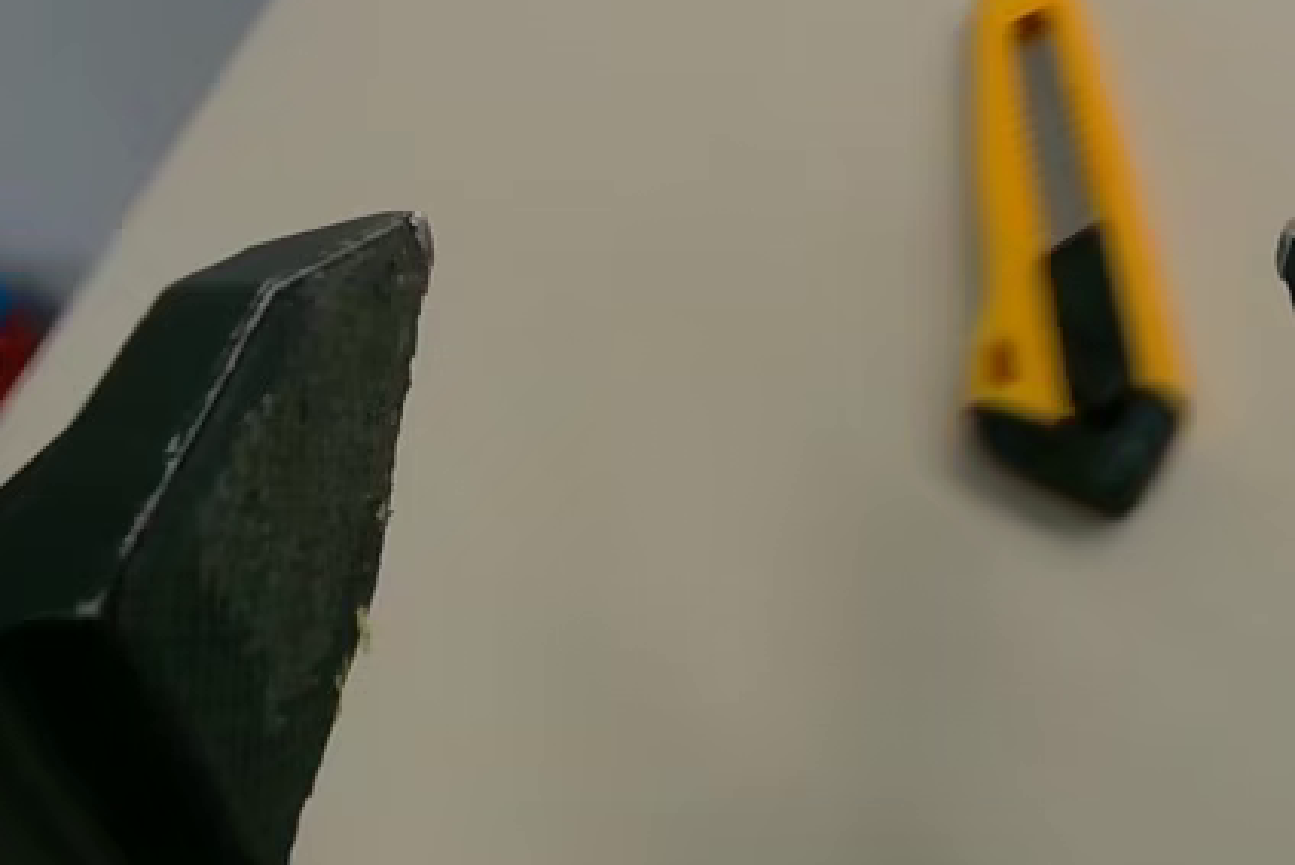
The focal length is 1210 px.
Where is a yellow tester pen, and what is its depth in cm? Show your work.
Pixel: (1073, 356)
Endpoints: (981, 246), (1152, 246)
Size in pixels = 1152 - 981 = 171 px
Actual size: about 3.0 cm
Depth = focal length * actual size / size in pixels = 1210 * 3.0 / 171 = 21.2 cm
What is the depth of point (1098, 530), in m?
0.19
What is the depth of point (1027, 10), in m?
0.27
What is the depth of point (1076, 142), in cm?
23.5
